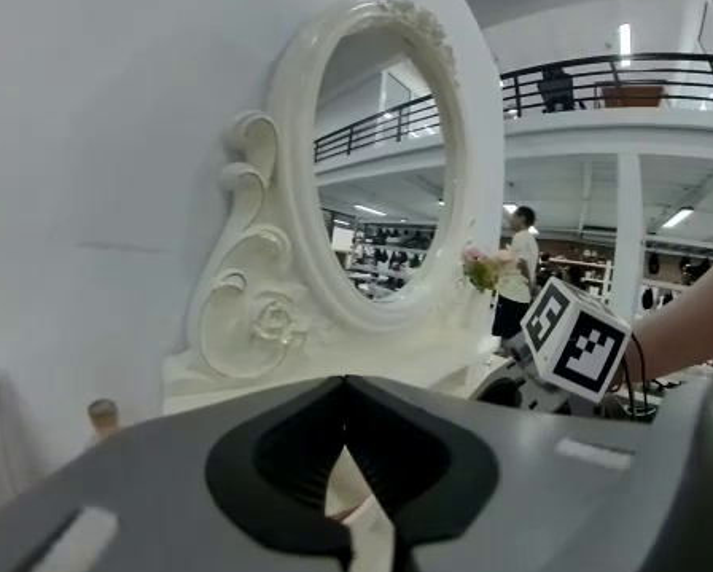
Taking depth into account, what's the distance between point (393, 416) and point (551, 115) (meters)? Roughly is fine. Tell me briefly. From point (393, 416) to point (551, 115) it is 3.40m.
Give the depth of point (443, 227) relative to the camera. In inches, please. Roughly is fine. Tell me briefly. Along the camera's viewing axis, point (443, 227) is 23in out.
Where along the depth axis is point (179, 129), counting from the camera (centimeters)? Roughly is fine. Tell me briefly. Point (179, 129) sits 19cm from the camera.
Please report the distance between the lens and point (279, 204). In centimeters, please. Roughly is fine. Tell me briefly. The distance between the lens and point (279, 204) is 25cm.
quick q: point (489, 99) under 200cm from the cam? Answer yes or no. yes
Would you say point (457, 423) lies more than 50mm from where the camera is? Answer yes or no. yes
